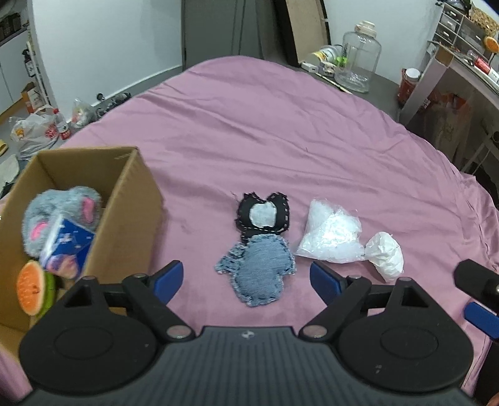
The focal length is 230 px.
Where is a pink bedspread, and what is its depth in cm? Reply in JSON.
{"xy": [231, 127], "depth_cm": 34.1}
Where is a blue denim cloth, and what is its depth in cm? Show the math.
Position in the image: (257, 265)
Opposite edges: (234, 290), (287, 246)
Apparent size = √((287 - 234)² + (290 - 246)²) = 69 px
True size ≈ 6.2 cm
Distance from the camera = focal length × true size / apparent size = 230 × 6.2 / 69 = 20.7 cm
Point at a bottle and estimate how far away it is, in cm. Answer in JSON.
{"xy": [361, 54], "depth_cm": 48.7}
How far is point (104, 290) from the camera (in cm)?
8.0
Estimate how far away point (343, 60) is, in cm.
54.9
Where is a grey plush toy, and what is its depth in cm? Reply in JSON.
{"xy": [80, 203], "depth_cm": 18.4}
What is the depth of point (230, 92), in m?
0.407
